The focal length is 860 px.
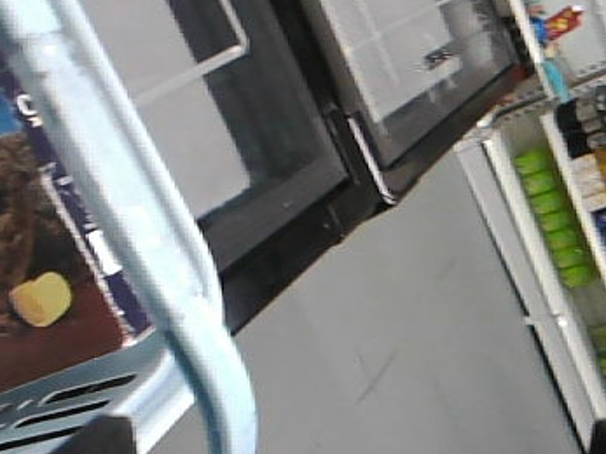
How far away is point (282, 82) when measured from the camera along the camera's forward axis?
0.802 metres

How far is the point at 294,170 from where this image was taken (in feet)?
2.514

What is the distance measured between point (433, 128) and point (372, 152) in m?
0.231

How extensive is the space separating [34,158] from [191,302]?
13.6 centimetres

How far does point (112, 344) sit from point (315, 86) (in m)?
0.568

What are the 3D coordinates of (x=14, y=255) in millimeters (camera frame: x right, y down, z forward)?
(-104, 11, 324)

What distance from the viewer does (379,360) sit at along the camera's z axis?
2.581 meters

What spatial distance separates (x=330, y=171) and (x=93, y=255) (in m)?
0.517

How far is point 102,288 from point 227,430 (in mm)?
117

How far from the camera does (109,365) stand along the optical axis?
0.325 m

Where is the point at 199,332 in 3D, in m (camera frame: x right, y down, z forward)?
(-0.024, 0.025, 0.203)

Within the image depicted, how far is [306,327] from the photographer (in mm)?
2298

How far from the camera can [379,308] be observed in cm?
268.9

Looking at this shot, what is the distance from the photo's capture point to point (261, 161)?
72.9cm

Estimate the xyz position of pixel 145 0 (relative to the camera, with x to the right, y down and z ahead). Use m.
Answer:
(-0.125, -0.182, 0.717)

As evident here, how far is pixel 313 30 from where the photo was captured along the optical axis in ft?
2.925

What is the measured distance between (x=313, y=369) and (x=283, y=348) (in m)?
0.131

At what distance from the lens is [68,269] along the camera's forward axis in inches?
12.56

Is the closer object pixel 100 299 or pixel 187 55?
pixel 100 299
